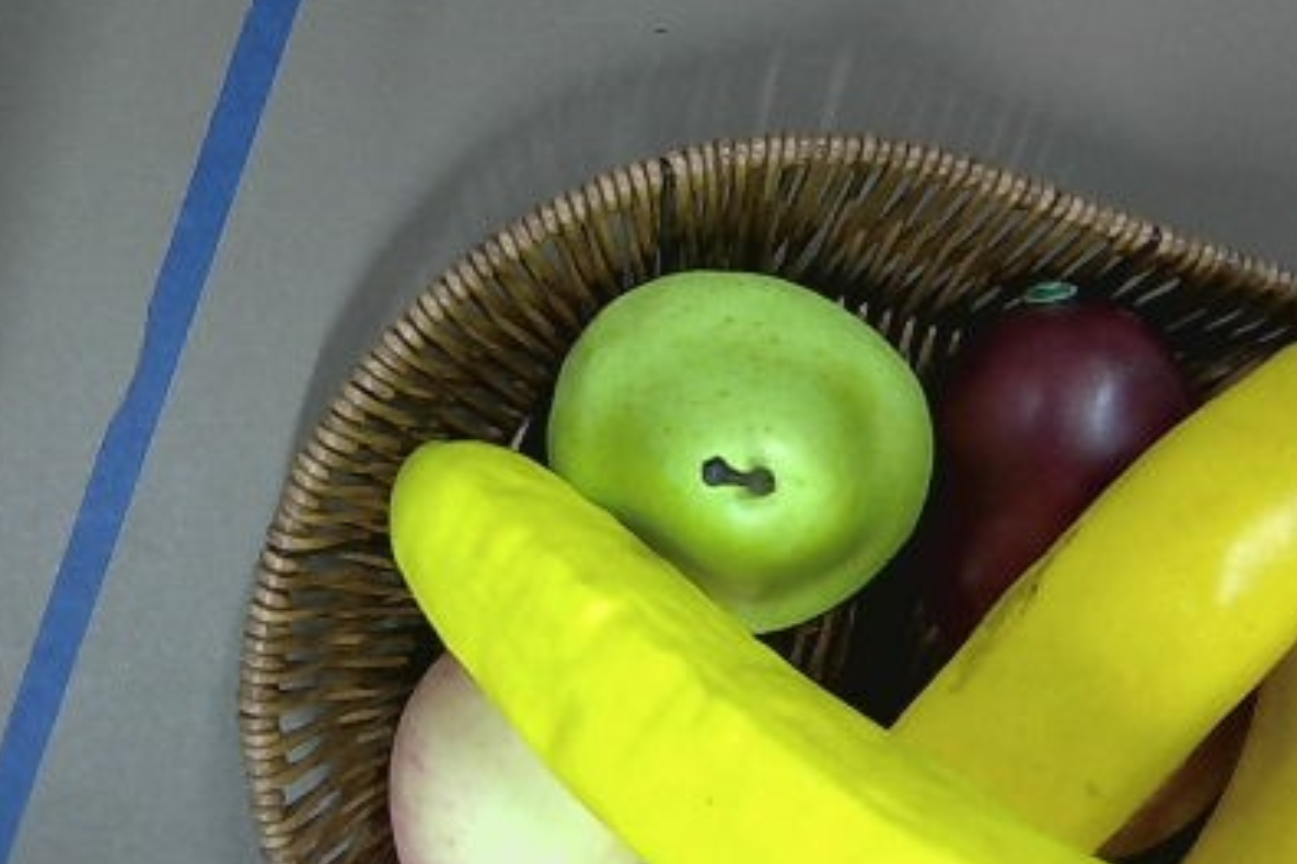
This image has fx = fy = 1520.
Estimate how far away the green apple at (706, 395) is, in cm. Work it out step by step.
True size ≈ 7.2 cm
Edge pixels: (600, 310), (897, 548)
Apparent size = √((897 − 600)² + (548 − 310)²) = 381 px
Depth = focal length × true size ÷ apparent size = 1520 × 7.2 ÷ 381 = 28.7 cm
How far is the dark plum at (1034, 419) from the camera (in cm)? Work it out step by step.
True size ≈ 5.6 cm
Edge pixels: (939, 515), (1138, 315)
Apparent size = √((1138 − 939)² + (515 − 315)²) = 282 px
Depth = focal length × true size ÷ apparent size = 1520 × 5.6 ÷ 282 = 30.2 cm
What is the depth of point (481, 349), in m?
0.31
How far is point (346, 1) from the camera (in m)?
0.33
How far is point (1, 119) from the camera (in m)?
0.32
